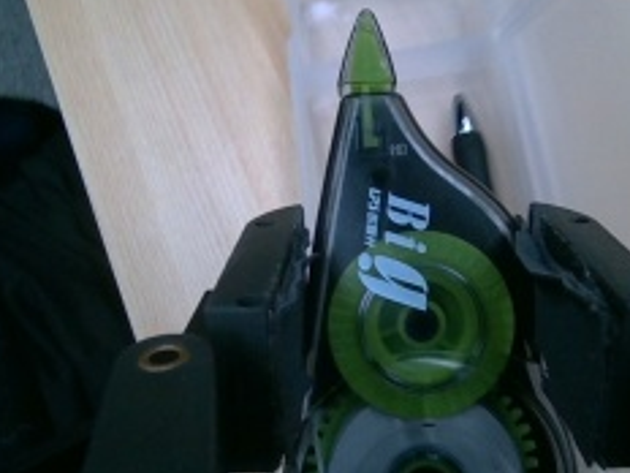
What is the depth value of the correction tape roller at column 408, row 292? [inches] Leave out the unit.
3.6
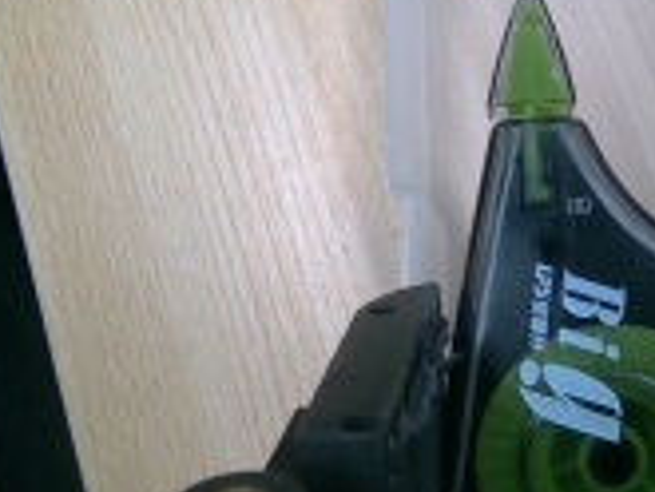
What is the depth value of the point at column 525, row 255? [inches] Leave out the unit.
3.5
